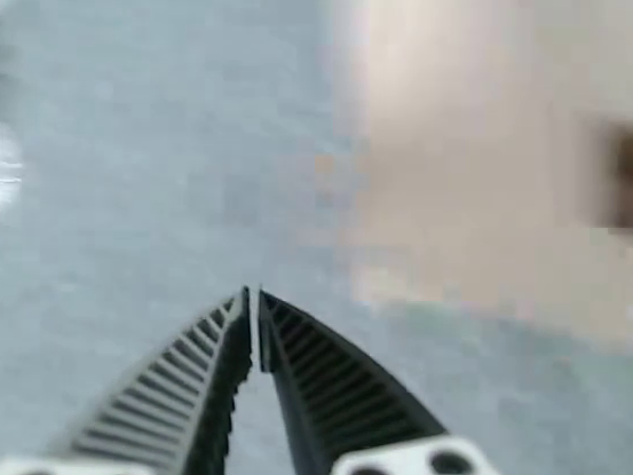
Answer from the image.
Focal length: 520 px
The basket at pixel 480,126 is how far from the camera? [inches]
It's 6.6in away.
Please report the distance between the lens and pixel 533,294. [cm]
Around 16.7cm.
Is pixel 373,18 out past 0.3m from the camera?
nope
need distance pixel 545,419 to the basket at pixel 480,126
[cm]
I get 9.5cm.
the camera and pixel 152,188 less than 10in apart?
yep
